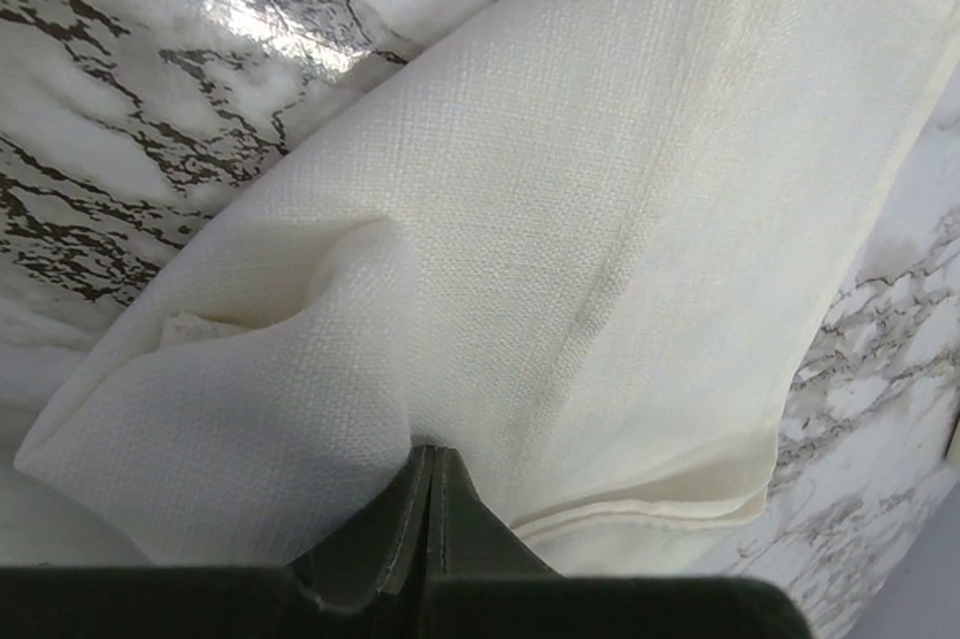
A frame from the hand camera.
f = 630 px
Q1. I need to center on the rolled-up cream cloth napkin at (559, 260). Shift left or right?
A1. right

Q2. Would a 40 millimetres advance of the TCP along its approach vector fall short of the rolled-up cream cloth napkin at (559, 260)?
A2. nope

